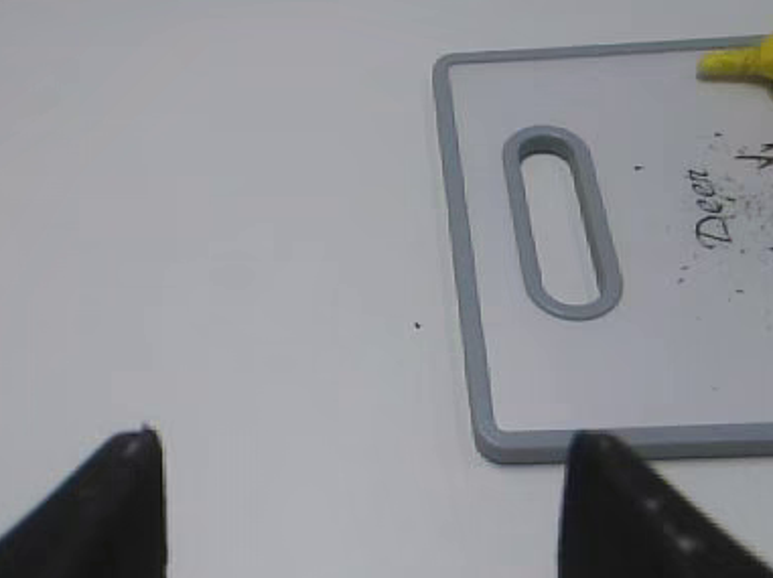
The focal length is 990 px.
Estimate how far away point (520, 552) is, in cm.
34.5
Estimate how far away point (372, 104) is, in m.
0.493
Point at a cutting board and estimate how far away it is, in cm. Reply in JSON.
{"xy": [715, 313], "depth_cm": 39.7}
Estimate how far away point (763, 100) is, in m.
0.472
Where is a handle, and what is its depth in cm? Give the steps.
Pixel: (538, 140)
Edge pixels: (516, 234), (605, 212)
Apparent size = sqrt((605 - 516)^2 + (234 - 212)^2) = 92 px
True size: about 4.0 cm
Depth = focal length * true size / apparent size = 990 * 4.0 / 92 = 43.0 cm
